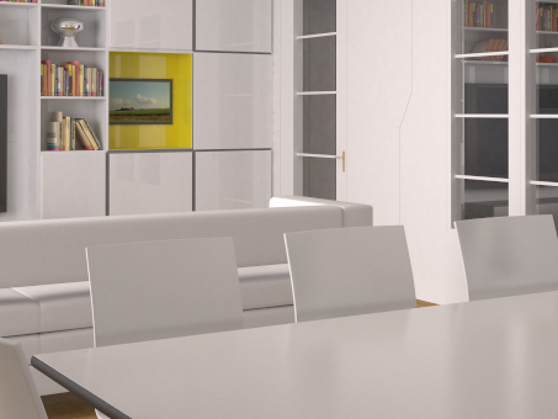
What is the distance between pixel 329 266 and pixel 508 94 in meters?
3.53

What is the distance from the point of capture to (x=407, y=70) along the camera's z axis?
7736 mm

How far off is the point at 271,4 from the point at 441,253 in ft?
10.2

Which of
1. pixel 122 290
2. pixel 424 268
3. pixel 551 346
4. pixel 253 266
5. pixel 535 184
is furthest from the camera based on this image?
pixel 424 268

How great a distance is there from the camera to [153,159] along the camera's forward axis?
9059 millimetres

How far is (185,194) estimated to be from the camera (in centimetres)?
922

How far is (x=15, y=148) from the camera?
883 cm

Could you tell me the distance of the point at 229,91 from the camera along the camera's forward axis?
9328mm

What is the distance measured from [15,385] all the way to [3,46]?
6.79 metres

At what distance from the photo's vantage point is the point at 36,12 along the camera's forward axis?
8587mm

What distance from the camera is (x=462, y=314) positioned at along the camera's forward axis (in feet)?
10.7

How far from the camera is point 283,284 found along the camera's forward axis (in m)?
5.36

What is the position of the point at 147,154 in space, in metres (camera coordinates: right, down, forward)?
(-1.07, -0.45, 9.03)

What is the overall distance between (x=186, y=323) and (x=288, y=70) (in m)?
6.03

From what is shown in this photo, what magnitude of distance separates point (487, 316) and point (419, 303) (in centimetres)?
439

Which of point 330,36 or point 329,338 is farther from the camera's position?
point 330,36

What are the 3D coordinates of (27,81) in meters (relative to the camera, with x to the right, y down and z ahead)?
(-1.98, -1.01, 8.80)

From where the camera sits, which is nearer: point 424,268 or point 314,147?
point 424,268

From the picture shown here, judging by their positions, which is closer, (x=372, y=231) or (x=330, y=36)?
(x=372, y=231)

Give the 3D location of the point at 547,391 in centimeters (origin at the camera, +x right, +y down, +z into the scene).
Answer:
(58, 39, 236)

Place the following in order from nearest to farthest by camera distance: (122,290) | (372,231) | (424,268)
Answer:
(122,290) → (372,231) → (424,268)

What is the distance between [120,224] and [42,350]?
24.1 inches

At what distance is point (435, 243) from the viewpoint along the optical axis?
24.7ft
